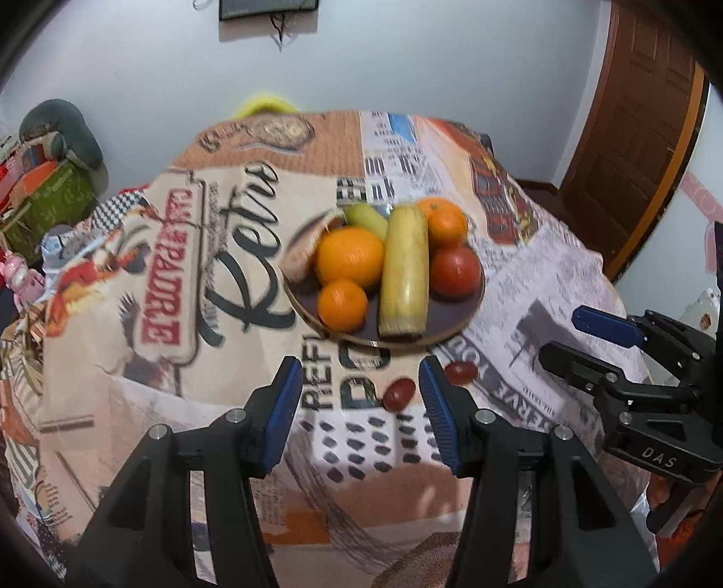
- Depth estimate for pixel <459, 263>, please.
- about 22.4 centimeters
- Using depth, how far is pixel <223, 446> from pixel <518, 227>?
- about 41.3 centimeters
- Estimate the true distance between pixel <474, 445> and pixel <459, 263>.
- about 17.8 centimeters
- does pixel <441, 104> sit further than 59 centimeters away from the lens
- yes
